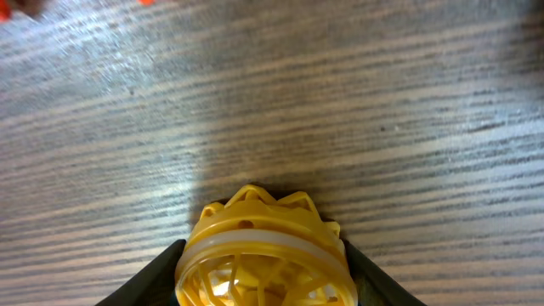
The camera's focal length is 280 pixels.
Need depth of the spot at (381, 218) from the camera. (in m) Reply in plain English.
From the viewpoint of this photo, the spot at (381, 218) is 0.087 metres away.
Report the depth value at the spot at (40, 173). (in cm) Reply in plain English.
The camera is separated from the spot at (40, 173) by 9.4 centimetres.
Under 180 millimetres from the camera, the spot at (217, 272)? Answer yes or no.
yes
